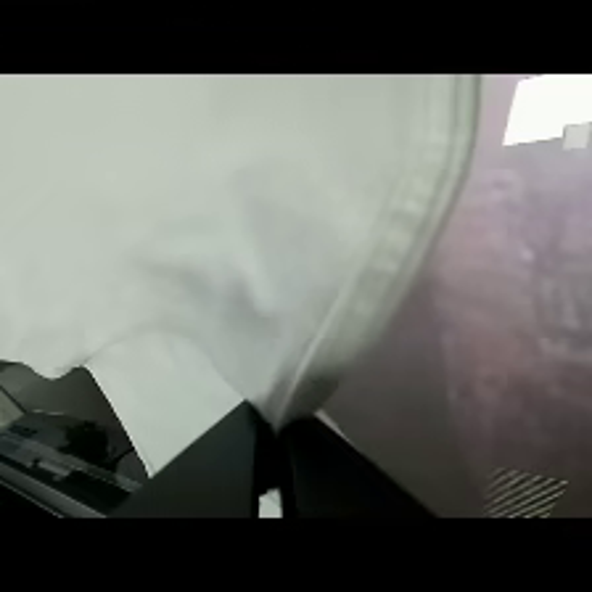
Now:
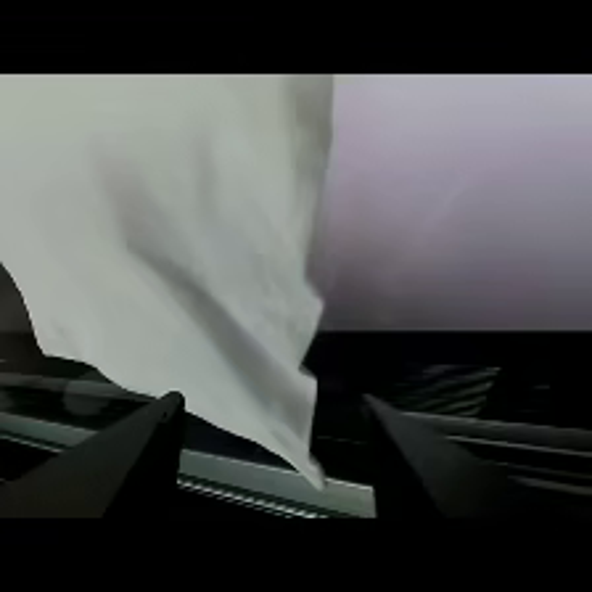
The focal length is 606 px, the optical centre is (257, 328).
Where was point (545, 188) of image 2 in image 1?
out of view
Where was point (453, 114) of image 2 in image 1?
out of view
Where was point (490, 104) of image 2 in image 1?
out of view
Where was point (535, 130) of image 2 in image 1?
out of view
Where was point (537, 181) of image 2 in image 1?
out of view
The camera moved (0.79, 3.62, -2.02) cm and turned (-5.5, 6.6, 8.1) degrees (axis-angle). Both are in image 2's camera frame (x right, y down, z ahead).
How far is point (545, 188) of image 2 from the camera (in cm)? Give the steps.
Match in image 1: out of view, so can't triangulate
Estimated depth ≈ 16.4 cm
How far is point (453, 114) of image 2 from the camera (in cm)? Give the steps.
Match in image 1: out of view, so can't triangulate
Estimated depth ≈ 16.5 cm
